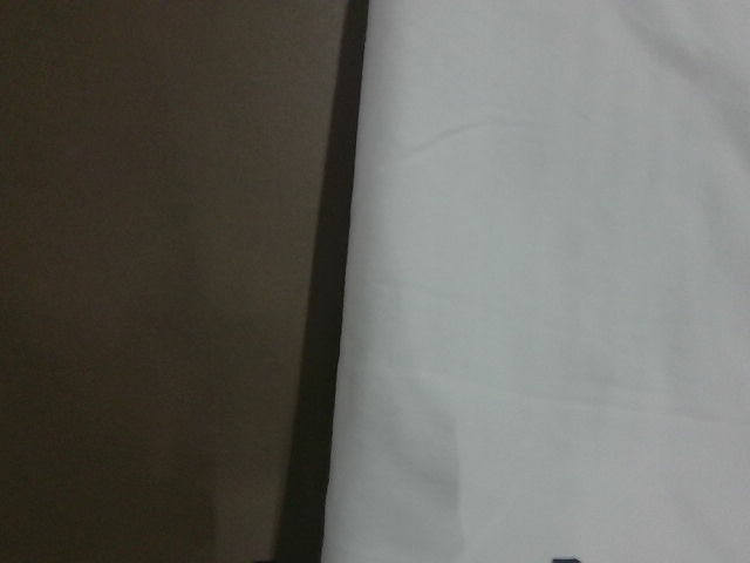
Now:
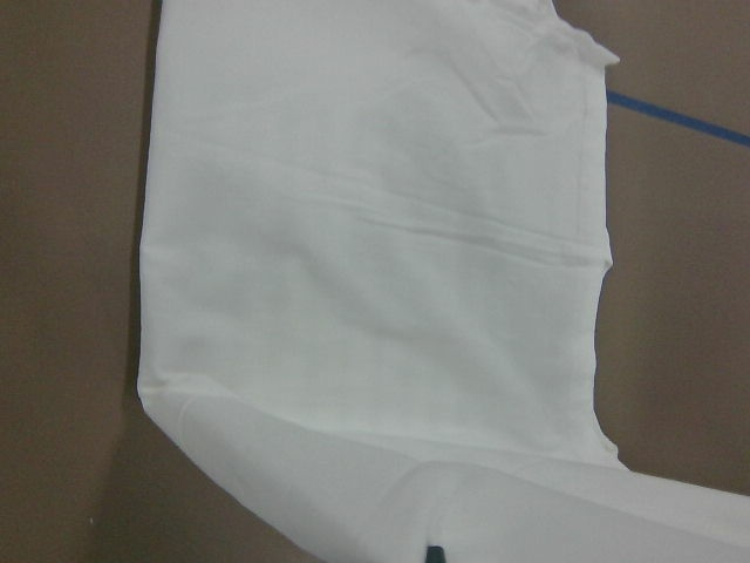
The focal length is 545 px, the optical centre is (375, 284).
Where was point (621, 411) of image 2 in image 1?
out of view
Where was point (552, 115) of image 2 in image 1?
out of view
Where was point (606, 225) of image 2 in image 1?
out of view
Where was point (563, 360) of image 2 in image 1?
out of view
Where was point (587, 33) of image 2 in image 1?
out of view
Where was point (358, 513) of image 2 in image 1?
out of view
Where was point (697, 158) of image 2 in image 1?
out of view
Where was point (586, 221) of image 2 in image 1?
out of view
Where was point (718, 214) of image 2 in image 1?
out of view
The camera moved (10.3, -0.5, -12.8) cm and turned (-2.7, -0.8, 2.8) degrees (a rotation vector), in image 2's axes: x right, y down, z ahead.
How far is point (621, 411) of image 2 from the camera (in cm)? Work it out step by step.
Match in image 1: out of view, so can't triangulate
Estimated depth ≈ 44.5 cm
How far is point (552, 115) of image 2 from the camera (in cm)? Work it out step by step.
Match in image 1: out of view, so can't triangulate
Estimated depth ≈ 42.0 cm
